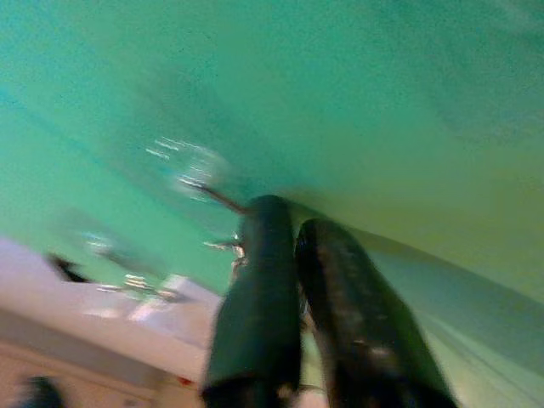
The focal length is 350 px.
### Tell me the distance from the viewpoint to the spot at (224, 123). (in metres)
0.085

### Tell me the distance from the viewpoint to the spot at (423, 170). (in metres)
0.078

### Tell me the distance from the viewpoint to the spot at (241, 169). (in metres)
0.096

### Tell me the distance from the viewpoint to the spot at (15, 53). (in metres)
0.082

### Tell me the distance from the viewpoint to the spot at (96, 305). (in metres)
0.263

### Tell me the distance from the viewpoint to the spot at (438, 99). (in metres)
0.065

